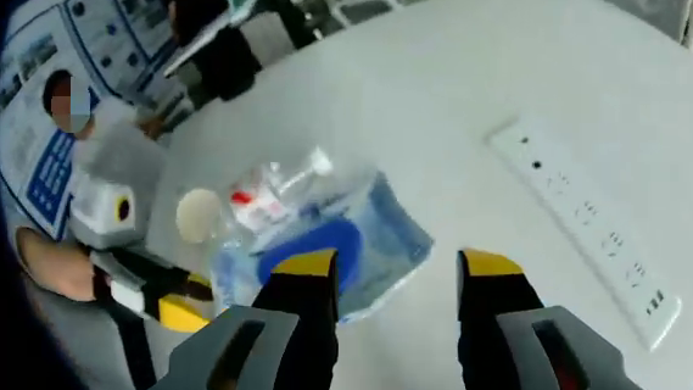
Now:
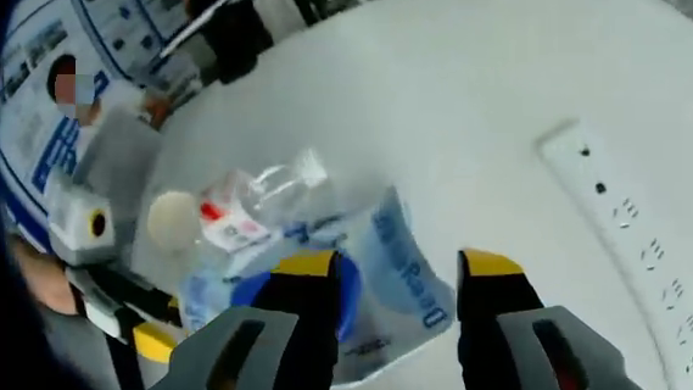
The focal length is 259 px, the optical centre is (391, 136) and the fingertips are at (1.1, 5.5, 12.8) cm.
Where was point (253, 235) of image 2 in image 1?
[276, 215]
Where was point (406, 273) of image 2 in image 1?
[395, 227]
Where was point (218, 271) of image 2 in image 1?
[245, 248]
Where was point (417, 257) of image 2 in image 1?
[402, 215]
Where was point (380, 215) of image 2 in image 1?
[373, 190]
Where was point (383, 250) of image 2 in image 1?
[377, 214]
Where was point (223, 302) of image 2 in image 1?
[250, 273]
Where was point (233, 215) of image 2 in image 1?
[261, 198]
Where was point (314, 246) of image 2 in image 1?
[325, 221]
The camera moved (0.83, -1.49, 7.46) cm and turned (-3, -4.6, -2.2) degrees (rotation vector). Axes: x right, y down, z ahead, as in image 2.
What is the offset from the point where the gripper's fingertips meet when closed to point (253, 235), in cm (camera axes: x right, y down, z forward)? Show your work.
Same point in image 1: (276, 215)
Lens distortion: too large to triangulate
Depth by eye ≈ 17.6 cm
Right of the camera ≈ -11.1 cm
Down from the camera ≈ 8.0 cm
From the fingertips = (right, down, depth) - fingertips = (-11.1, 8.0, 17.6) - (1.1, 5.5, 12.8) = (-12.2, 2.5, 4.8) cm
Between the fingers? no
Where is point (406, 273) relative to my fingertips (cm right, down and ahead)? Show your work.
Same point in image 1: (395, 227)
Lens distortion: too large to triangulate
Depth by eye ≈ 13.3 cm
Right of the camera ≈ 0.8 cm
Down from the camera ≈ 7.9 cm
From the fingertips = (right, down, depth) - fingertips = (0.8, 7.9, 13.3) - (1.1, 5.5, 12.8) = (-0.3, 2.4, 0.5) cm
Between the fingers? no
